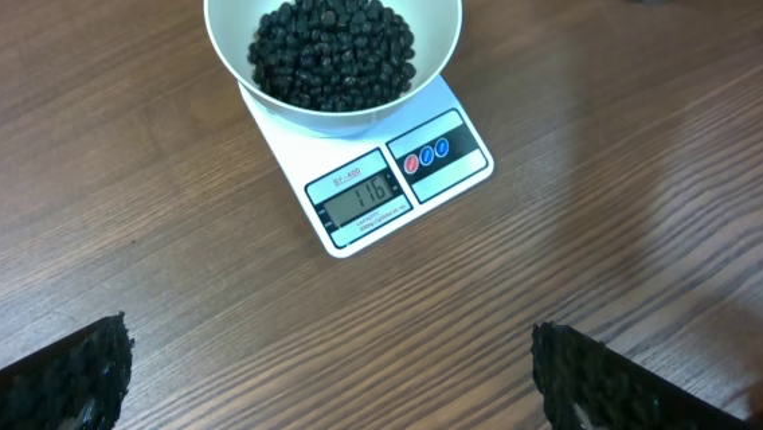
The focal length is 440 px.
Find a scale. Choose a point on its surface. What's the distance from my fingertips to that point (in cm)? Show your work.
Where the fingertips would meet: pixel (339, 343), depth: about 9.5 cm
Scale: pixel (372, 179), depth: about 33.5 cm
Forward = object depth - fingertip depth = 33.5 - 9.5 = 24.0 cm
Right of the fingertips: about 2.3 cm
Down from the fingertips: about -4.1 cm
Total distance = sqrt(forward^2 + right^2 + down^2) = sqrt(24.0^2 + 2.3^2 + (-4.1)^2) = 24.5 cm
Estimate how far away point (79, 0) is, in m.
0.389
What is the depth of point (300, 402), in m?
0.308
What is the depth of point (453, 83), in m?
0.384
